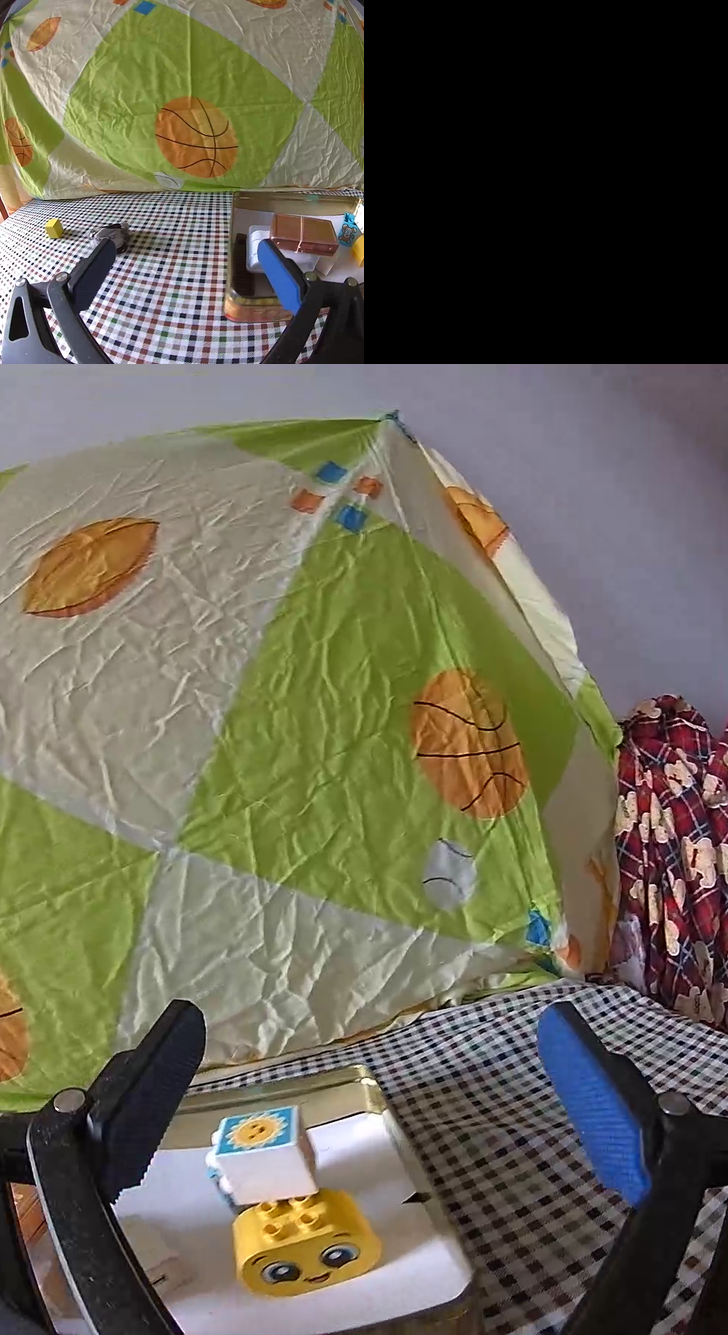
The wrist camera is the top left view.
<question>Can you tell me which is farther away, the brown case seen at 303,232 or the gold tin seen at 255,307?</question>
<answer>brown case</answer>
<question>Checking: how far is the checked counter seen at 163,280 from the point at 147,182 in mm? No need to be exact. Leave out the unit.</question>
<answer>246</answer>
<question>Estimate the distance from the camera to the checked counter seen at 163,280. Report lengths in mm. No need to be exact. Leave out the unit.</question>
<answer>180</answer>
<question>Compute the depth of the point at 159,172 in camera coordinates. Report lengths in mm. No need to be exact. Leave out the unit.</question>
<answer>355</answer>
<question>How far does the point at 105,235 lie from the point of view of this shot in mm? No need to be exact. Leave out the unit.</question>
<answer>214</answer>
